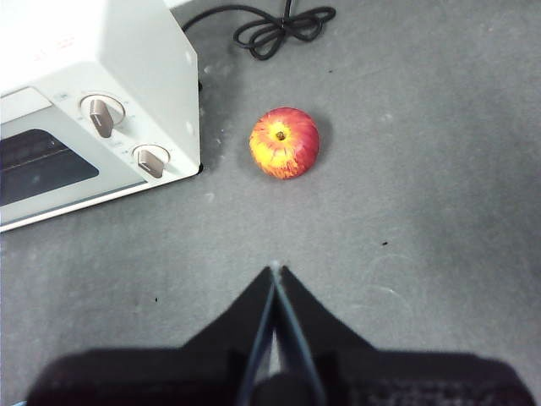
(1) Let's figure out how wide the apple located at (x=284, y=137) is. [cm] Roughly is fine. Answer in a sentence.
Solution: To grasp the apple located at (x=284, y=137), the gripper must open about 7 centimeters.
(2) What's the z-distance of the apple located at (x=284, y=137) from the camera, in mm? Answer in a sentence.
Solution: The camera is separated from the apple located at (x=284, y=137) by 393 millimeters.
